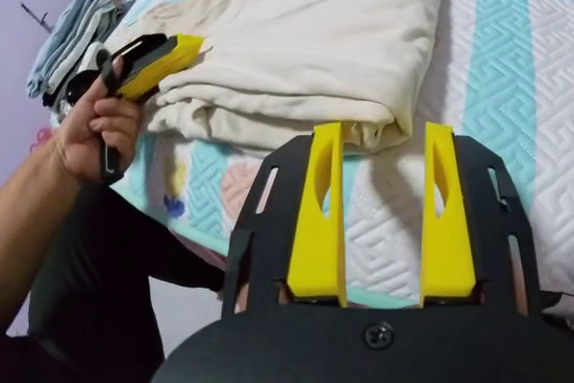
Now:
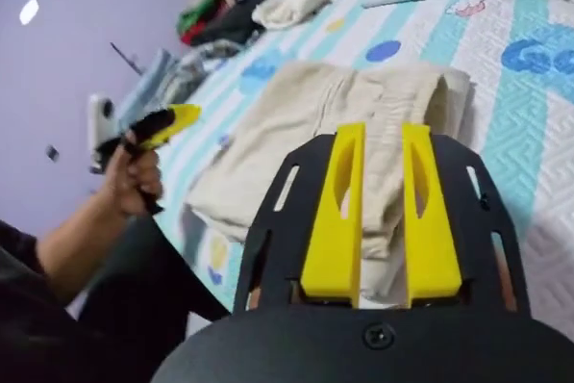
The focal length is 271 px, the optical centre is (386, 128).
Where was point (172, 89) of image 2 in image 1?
[93, 21]
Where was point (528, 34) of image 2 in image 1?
out of view
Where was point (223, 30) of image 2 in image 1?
out of view
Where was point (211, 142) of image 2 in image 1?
hidden
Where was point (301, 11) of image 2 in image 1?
out of view
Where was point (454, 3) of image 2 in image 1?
out of view
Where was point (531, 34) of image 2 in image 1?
out of view
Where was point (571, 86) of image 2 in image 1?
out of view
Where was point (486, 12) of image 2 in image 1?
out of view
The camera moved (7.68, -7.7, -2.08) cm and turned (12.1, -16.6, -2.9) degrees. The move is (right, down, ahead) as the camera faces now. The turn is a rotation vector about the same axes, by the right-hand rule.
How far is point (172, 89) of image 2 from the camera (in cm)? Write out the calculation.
Same point in image 1: (93, 21)
Lens distortion: too large to triangulate
Estimated depth ≈ 73.9 cm
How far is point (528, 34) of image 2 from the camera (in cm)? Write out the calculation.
Same point in image 1: out of view, so can't triangulate
Estimated depth ≈ 36.6 cm
